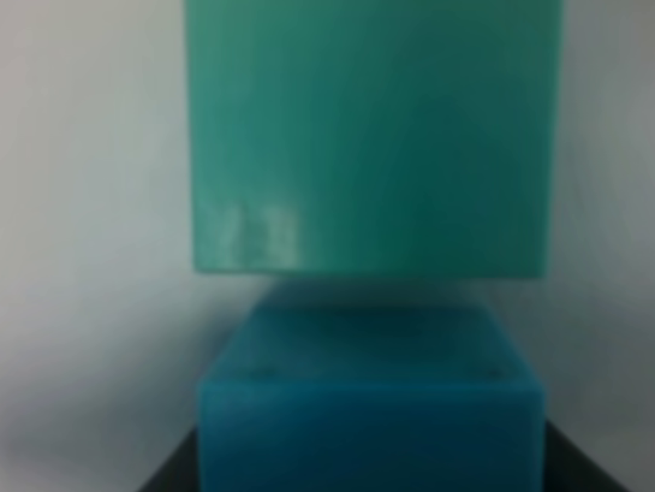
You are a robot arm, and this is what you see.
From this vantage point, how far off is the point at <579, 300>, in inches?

4.7 inches

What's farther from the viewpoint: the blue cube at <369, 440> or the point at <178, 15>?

the point at <178, 15>

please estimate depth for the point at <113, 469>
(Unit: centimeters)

10.0 centimeters

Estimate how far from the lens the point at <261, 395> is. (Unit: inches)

3.8 inches

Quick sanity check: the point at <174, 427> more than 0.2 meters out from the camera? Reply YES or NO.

NO

